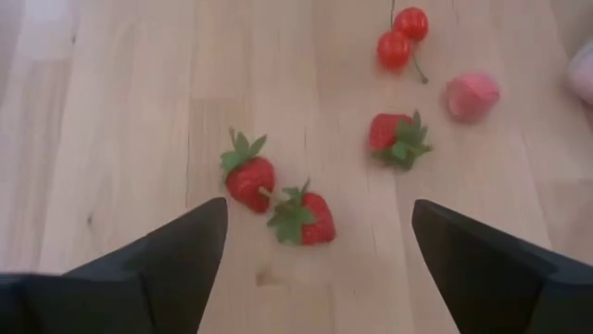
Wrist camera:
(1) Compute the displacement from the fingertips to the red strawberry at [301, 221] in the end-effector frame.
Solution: Travel 7 millimetres left, 34 millimetres down and 54 millimetres forward.
